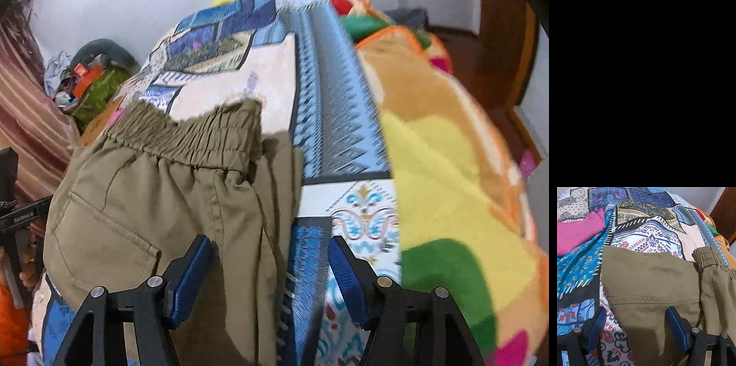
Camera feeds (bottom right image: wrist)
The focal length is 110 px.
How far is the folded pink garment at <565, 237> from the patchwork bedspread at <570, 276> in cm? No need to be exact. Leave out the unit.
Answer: 16
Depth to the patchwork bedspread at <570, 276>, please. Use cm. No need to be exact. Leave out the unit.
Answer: 17
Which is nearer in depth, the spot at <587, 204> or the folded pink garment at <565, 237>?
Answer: folded pink garment at <565, 237>
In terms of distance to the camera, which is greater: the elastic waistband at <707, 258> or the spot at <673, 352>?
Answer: elastic waistband at <707, 258>
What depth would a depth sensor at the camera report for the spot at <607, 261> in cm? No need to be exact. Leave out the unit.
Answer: 13
